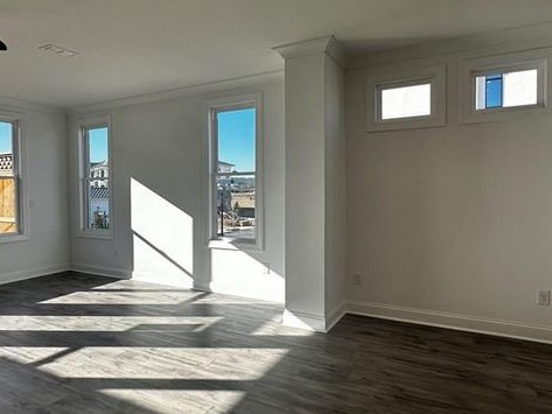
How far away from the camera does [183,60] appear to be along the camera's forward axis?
162 inches

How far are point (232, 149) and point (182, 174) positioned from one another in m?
0.85

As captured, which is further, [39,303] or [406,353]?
[39,303]

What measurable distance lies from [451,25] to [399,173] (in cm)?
140

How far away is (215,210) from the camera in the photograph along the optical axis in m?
5.23

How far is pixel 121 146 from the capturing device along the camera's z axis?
5853 mm

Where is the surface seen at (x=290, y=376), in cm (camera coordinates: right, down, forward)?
(9, 125, 289)

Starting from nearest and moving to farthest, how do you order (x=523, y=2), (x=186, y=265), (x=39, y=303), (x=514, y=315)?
1. (x=523, y=2)
2. (x=514, y=315)
3. (x=39, y=303)
4. (x=186, y=265)

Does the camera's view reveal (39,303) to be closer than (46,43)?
No

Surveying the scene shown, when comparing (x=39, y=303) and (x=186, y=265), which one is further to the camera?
(x=186, y=265)

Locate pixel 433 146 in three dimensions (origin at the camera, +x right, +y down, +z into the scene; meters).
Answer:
(1.54, -0.60, 3.92)

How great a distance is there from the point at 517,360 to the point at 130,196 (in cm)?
511

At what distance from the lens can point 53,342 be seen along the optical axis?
11.2ft

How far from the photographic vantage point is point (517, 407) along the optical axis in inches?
100

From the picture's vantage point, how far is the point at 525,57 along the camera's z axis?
11.8 feet

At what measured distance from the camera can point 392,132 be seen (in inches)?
160

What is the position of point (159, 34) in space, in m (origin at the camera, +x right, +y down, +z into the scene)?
(-1.06, -1.55, 3.40)

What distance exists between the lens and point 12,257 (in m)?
5.64

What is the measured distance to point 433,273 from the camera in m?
3.97

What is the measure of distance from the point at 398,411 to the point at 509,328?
185cm

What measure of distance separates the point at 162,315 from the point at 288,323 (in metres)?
1.39

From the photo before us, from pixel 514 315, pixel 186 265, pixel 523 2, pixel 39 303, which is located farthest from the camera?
pixel 186 265

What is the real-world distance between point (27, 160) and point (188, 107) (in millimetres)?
2782
